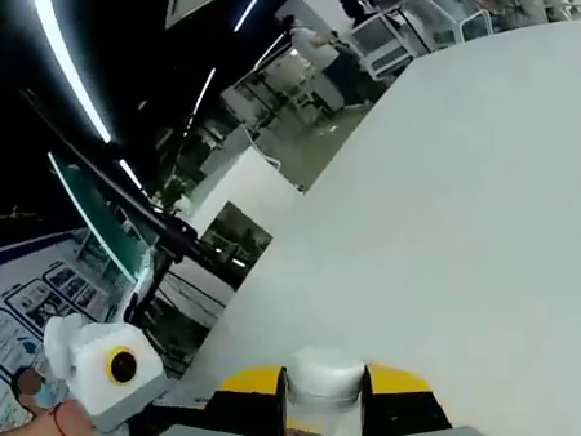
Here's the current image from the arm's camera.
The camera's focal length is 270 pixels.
- Which one is deeper in the image, the point at (326, 43) or the point at (412, 137)?
- the point at (326, 43)
- Which one is deeper in the image, the point at (412, 160) or the point at (114, 356)?
- the point at (412, 160)
- Which one is deeper in the image, the point at (415, 23) or the point at (448, 84)?
- the point at (415, 23)
- camera to the point at (368, 225) distance pls
No need to be exact. Say it as you would aloud.
- thirty centimetres
- Not the pixel distance, the real one: how far is the point at (412, 160) from the point at (412, 137)? No need to be exact. Say it as you would aloud.
- six centimetres
- Work out how far the point at (114, 356) is from the point at (448, 84). No need to be exact. Say it as you would aloud.
- fifty-eight centimetres
- I'm wondering how far the point at (326, 43) is from the point at (368, 225). No need to be exact. Say it as you would aloud.
- three hundred twenty-four centimetres
